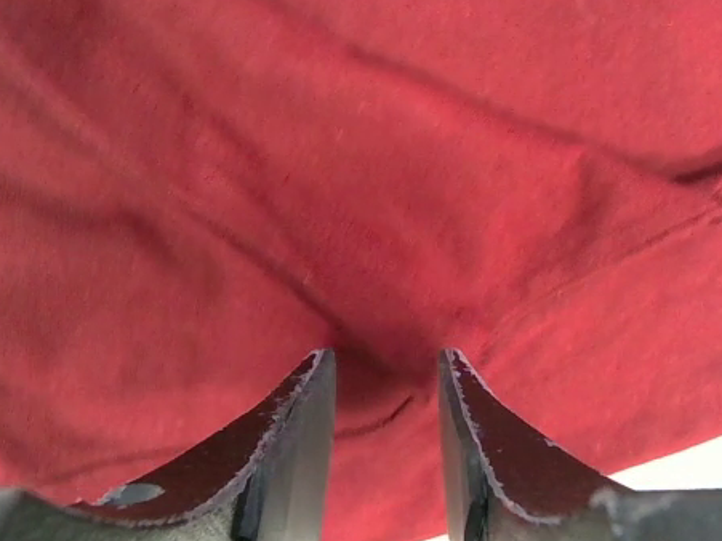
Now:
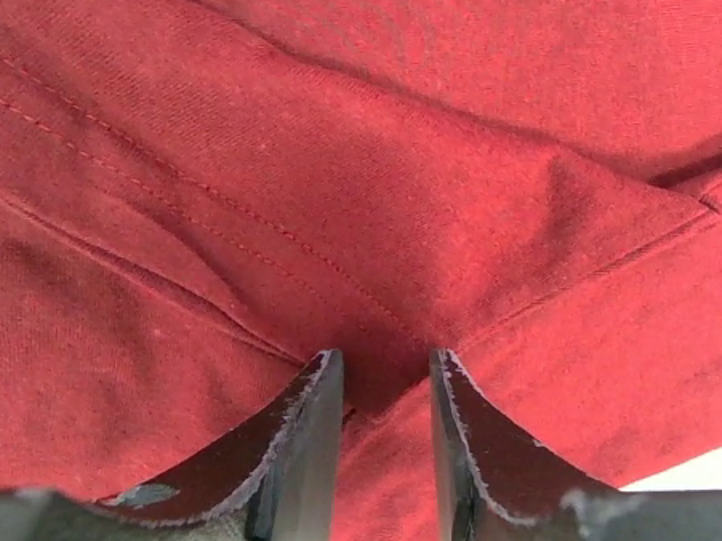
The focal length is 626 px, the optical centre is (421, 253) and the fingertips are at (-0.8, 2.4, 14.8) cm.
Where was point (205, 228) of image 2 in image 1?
[283, 203]
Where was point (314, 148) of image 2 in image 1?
[381, 139]
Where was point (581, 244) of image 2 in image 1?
[606, 231]
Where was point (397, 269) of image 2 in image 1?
[446, 249]
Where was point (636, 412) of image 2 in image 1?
[653, 396]
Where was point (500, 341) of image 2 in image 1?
[532, 321]
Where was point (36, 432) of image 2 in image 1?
[129, 383]
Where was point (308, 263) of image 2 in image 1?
[368, 239]
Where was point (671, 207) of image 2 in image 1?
[686, 199]
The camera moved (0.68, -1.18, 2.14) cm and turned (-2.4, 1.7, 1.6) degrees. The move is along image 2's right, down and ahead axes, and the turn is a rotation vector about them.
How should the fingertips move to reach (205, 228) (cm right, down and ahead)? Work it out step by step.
In image 1: (283, 203)
Lens distortion: small
Corrected for the turn = (283, 203) rotated by (2.4, -1.7, -1.6) degrees = (261, 180)
Shift in x = 261 - 205 = 56 px
Pixels from centre = 261 - 421 = -160 px
Depth = (focal length · move right - pixels from centre · move ahead) / shift = (626 · 0.68 - (-160) · 2.14) / 56 = (425.68 - (-342.4)) / 56 = 768.08 / 56 = 13.7 cm
Right of the camera = (x - centre x) · depth / focal length = (205 - 421) · 13.7 / 626 = -4.7 cm
Down from the camera = (y - centre y) · depth / focal length = (228 - 253) · 13.7 / 626 = -0.5 cm
From the fingertips = (right, down, depth) - fingertips = (-4.7, -0.5, 13.7) - (-0.8, 2.4, 14.8) = (-3.9, -2.9, -1.1) cm
Between the fingers? no
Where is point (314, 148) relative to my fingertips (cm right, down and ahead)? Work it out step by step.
In image 1: (381, 139)
Lens distortion: small
Corrected for the turn = (381, 139) rotated by (2.4, -1.7, -1.6) degrees = (358, 113)
Shift in x = 358 - 314 = 44 px
Pixels from centre = 358 - 421 = -63 px
Depth = (focal length · move right - pixels from centre · move ahead) / shift = (626 · 0.68 - (-63) · 2.14) / 44 = (425.68 - (-134.82)) / 44 = 560.5 / 44 = 12.7 cm
Right of the camera = (x - centre x) · depth / focal length = (314 - 421) · 12.7 / 626 = -2.2 cm
Down from the camera = (y - centre y) · depth / focal length = (148 - 253) · 12.7 / 626 = -2.1 cm
From the fingertips = (right, down, depth) - fingertips = (-2.2, -2.1, 12.7) - (-0.8, 2.4, 14.8) = (-1.4, -4.5, -2.1) cm
Between the fingers? no
